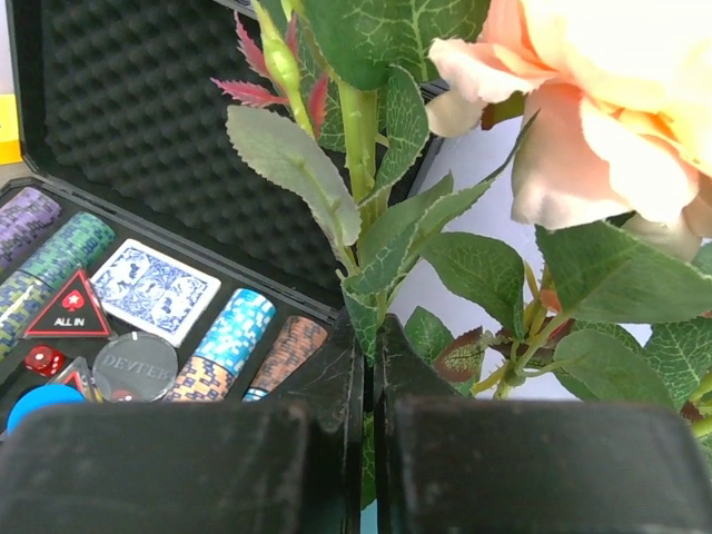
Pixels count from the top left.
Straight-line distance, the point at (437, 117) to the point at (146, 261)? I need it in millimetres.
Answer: 369 millimetres.
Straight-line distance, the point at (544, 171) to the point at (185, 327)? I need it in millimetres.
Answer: 357 millimetres.
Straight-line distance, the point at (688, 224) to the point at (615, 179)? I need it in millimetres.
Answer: 23 millimetres.
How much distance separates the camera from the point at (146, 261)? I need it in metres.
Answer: 0.414 metres.
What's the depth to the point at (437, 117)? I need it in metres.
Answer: 0.101 metres.
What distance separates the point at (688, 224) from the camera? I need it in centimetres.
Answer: 8.5 centimetres.
